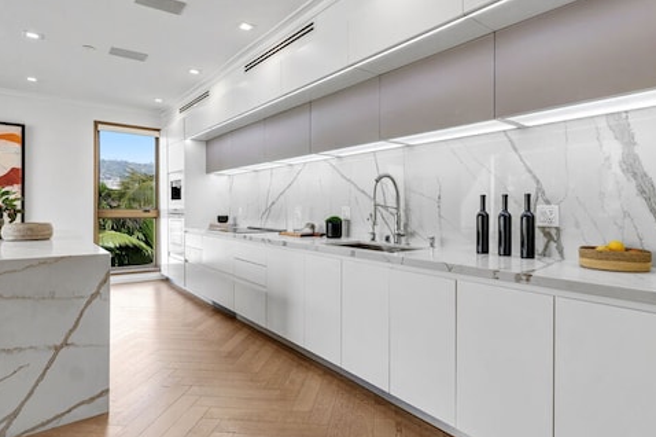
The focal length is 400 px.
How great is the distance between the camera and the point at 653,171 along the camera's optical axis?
1591mm

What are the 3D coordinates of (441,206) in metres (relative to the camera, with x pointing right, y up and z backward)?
(0.72, 0.08, -2.48)

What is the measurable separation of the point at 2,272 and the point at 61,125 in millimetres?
4530

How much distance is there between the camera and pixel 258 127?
13.4 feet

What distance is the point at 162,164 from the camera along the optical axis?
628 cm

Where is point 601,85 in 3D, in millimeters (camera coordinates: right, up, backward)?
(1082, 523, -1518)

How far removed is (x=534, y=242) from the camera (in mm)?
1954

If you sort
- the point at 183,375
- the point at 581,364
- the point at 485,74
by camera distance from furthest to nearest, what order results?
the point at 183,375, the point at 485,74, the point at 581,364

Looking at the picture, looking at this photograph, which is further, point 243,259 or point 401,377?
point 243,259

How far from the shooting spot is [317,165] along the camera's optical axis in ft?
11.9

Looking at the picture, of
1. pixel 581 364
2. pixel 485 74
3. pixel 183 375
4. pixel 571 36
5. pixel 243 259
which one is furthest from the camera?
pixel 243 259

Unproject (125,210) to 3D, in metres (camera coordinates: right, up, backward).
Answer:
(-3.06, 0.12, -6.20)

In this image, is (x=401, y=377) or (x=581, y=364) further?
(x=401, y=377)

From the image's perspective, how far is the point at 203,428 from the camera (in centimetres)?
205

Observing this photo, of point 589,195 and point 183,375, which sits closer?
point 589,195

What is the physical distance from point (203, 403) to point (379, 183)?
1835 mm

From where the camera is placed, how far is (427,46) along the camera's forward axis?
2.15 m

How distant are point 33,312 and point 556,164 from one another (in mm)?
2669

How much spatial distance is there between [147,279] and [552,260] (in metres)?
5.87

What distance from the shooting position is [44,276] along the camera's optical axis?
2044 mm

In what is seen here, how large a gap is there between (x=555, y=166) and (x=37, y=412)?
283 cm

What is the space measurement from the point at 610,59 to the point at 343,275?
66.4 inches

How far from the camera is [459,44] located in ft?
6.86
